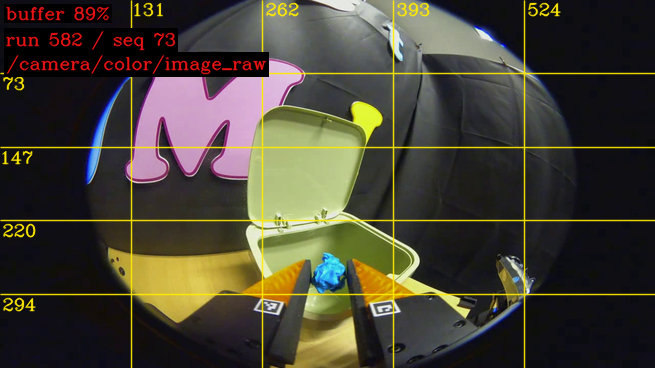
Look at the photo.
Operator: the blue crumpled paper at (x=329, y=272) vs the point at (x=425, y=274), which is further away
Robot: point at (x=425, y=274)
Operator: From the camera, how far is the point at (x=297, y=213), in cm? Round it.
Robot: 25
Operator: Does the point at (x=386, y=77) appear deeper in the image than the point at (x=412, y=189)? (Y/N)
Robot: N
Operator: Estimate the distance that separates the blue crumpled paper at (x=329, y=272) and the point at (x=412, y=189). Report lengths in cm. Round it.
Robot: 62
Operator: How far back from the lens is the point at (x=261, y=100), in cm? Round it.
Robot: 26
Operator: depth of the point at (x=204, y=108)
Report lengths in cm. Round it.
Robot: 20
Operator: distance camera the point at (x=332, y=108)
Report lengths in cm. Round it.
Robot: 37
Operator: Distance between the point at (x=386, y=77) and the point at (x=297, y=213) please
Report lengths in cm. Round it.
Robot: 53
